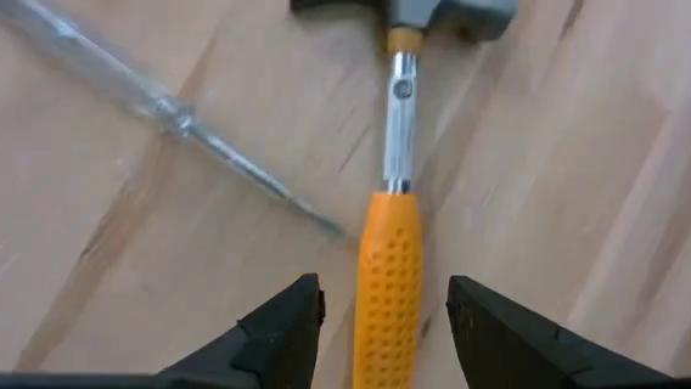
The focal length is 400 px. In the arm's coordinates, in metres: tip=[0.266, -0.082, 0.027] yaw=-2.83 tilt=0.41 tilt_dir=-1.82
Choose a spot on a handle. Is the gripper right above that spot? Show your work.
Handle: pixel (387, 303)
Where the gripper would land: (362, 280)
Error right in the picture ≈ 0.008 m
Error up in the picture ≈ -0.007 m
Picture right, in the arm's axes = (cos(yaw), sin(yaw)) = (cos(-2.83), sin(-2.83)) = (-0.952, -0.307)
Picture up, in the arm's axes = (-sin(yaw), cos(yaw)) = (0.307, -0.952)
Move = error right · picture right + error up · picture up = 0.008 · (-0.952, -0.307) + (-0.007) · (0.307, -0.952) = (-0.010, 0.004) m
Target = tip + move = (0.266, -0.082) + (-0.010, 0.004) = (0.256, -0.078) m
Length of the move = √((-0.010)² + 0.004²) = 0.011 m
Lined up (within 0.02 m)? 0.011 < 0.02, so yes
